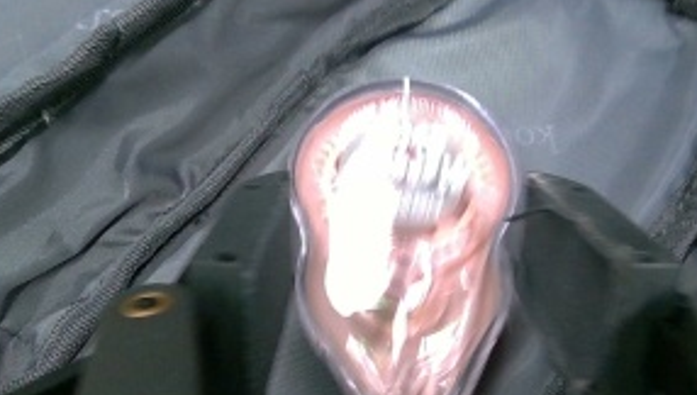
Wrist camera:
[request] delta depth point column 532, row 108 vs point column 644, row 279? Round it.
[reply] 7 centimeters.
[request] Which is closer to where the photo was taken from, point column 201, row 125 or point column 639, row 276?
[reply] Point column 639, row 276.
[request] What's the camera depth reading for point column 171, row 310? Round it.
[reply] 7 centimeters.
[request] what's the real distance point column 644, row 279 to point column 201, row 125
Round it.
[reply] 10 centimeters.
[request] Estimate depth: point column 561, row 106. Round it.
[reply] 14 centimeters.
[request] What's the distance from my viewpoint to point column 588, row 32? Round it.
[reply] 15 centimeters.
